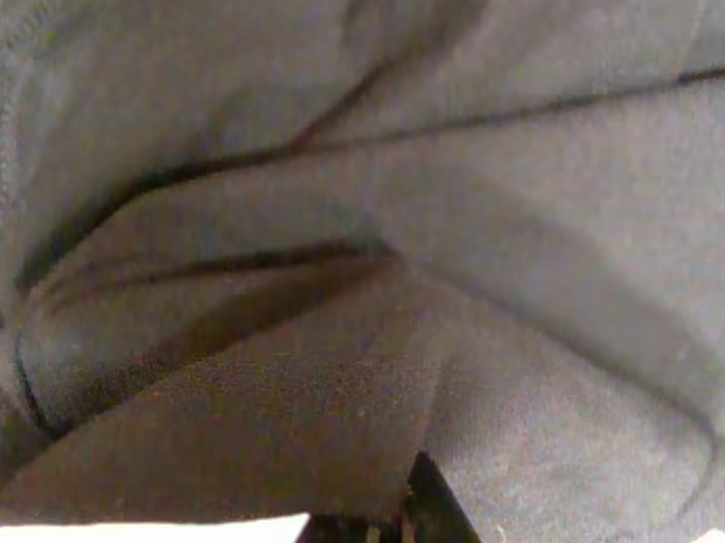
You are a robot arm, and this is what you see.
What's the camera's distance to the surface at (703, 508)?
Somewhere near 196 mm.
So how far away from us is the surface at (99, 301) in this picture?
The depth is 151 mm.
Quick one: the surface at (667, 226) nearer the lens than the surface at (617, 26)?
No
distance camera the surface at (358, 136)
About 154 mm from the camera.
